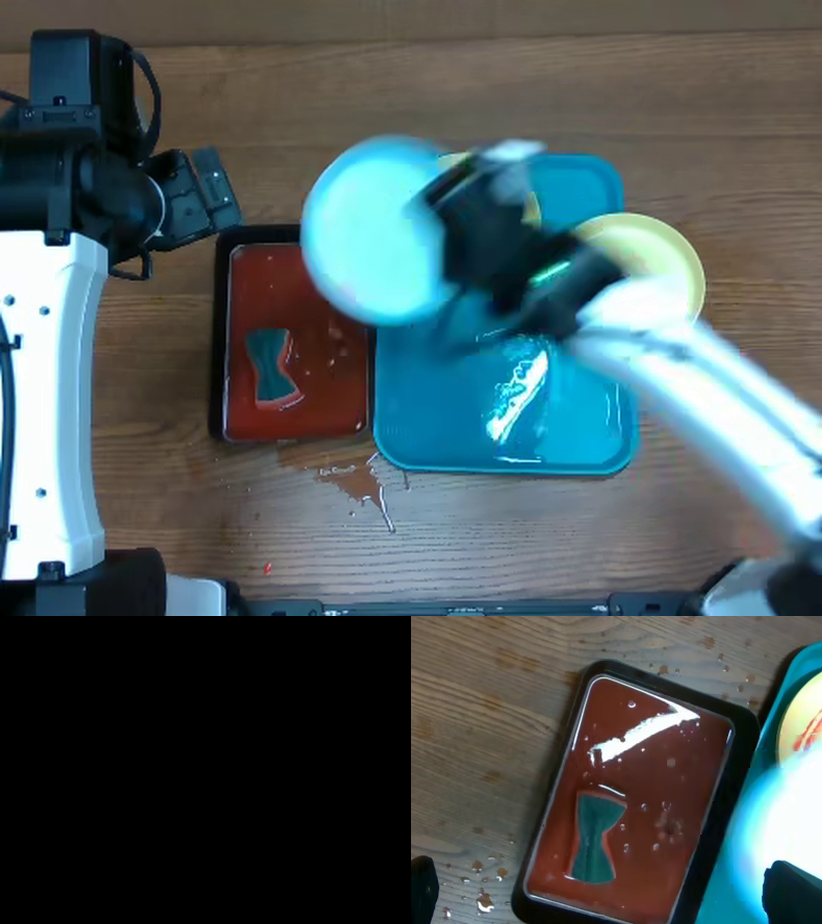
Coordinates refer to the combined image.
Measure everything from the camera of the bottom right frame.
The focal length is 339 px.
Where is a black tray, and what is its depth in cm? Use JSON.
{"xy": [549, 829], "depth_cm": 36.2}
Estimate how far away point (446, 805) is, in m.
0.354
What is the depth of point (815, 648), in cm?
37.1
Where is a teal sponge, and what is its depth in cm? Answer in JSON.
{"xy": [595, 838], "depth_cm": 36.1}
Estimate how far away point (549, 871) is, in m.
0.365
